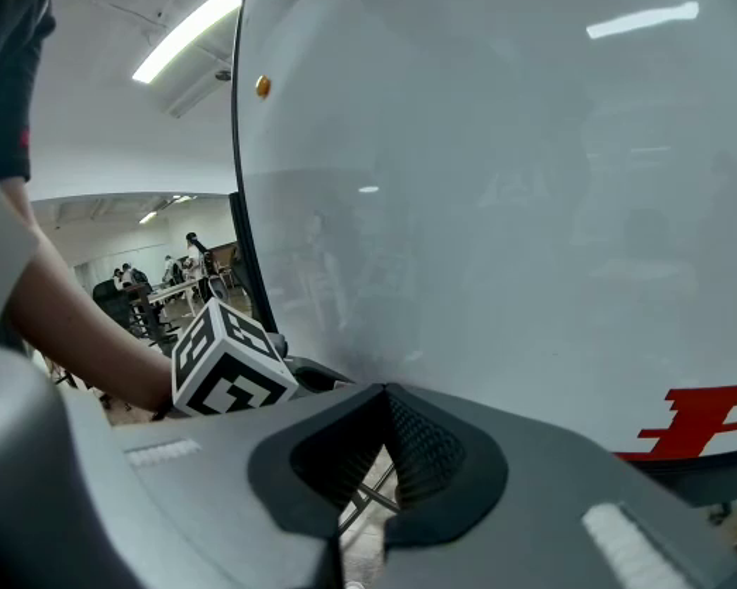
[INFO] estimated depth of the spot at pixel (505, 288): 13 centimetres
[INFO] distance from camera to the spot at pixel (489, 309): 14 centimetres
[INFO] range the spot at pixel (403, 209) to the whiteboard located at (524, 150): 9 centimetres
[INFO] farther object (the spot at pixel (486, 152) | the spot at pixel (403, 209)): The spot at pixel (403, 209)
